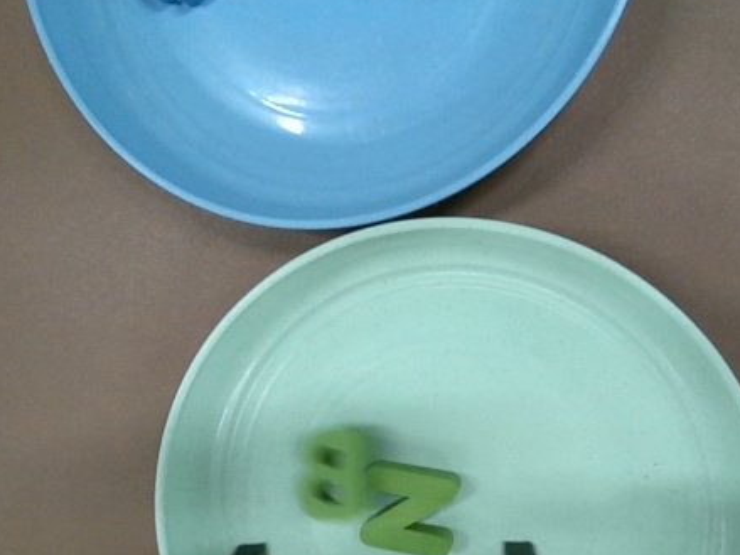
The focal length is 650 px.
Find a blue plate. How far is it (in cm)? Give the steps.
Location: (341, 75)
Opposite edges: (59, 75), (584, 75)
Size in pixels = 584 − 59 = 525 px
True size ≈ 16.8 cm
Depth = focal length × true size / size in pixels = 650 × 16.8 / 525 = 20.8 cm
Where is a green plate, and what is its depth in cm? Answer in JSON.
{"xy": [501, 358], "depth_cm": 21.9}
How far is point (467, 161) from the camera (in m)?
0.20
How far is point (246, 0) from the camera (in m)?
0.22
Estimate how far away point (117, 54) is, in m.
0.22
